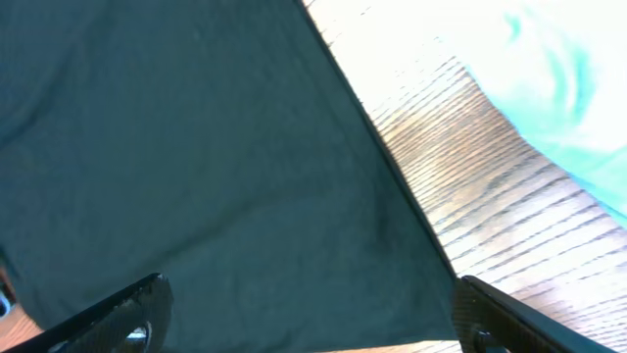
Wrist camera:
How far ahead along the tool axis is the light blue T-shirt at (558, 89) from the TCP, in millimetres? Still 88 millimeters.
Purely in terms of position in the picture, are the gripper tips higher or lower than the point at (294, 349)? The gripper tips are higher in the picture.
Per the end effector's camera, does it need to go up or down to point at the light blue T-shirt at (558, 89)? Go up to aim at the light blue T-shirt at (558, 89).
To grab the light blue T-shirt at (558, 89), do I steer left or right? Right.
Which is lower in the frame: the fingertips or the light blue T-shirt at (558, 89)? The fingertips are lower in the frame.
